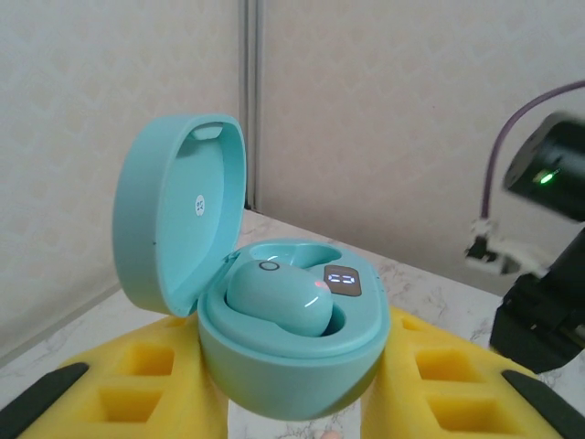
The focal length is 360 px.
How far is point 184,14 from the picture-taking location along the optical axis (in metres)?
0.553

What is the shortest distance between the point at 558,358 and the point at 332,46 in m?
0.580

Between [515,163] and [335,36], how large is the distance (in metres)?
0.464

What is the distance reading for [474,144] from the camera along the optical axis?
1.988 feet

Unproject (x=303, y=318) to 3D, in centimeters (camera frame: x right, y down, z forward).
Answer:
(0.2, 1.7, 6.2)

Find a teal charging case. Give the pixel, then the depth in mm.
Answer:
(292, 357), 57 mm

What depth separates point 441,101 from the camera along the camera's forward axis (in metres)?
0.603

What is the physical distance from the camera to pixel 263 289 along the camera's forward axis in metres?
0.066

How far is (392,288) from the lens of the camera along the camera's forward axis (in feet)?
2.022

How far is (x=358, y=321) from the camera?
0.215 ft

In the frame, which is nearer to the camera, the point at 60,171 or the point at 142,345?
the point at 142,345

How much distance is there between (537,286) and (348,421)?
0.820 feet

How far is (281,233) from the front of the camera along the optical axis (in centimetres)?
74.9

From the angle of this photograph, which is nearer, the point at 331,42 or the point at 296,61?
the point at 331,42

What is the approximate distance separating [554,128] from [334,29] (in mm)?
484

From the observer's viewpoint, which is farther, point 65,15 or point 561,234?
point 561,234

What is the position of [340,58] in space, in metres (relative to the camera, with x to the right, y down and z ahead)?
(0.092, -0.293, 0.653)

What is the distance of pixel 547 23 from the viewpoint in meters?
0.498
